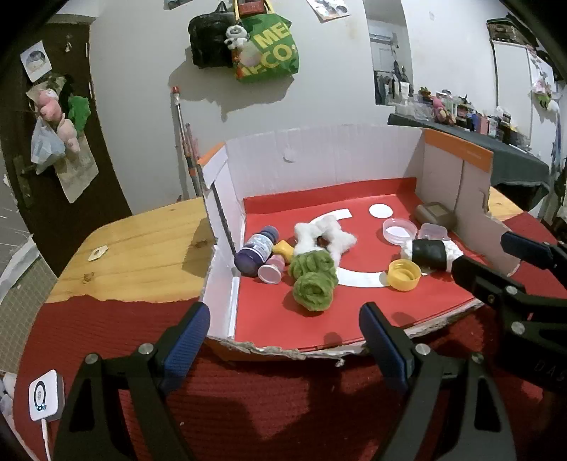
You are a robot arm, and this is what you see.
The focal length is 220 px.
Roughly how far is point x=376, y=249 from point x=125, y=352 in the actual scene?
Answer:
27.2 centimeters.
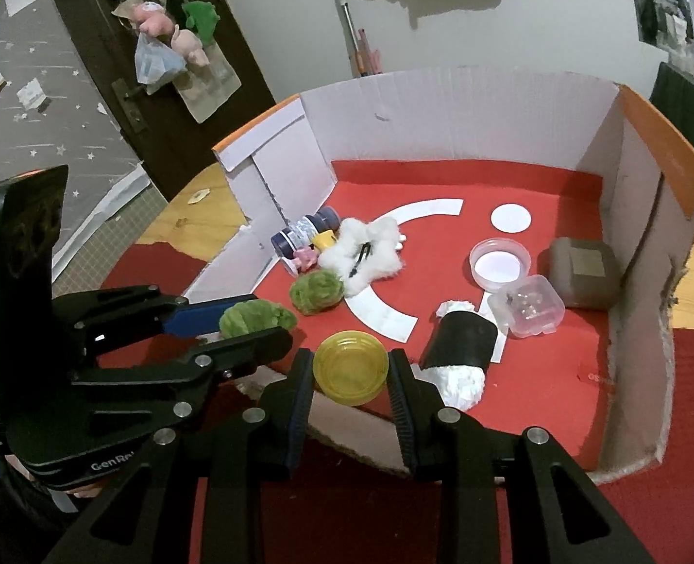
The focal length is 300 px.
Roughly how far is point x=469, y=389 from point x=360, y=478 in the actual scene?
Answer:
7.2 centimeters.
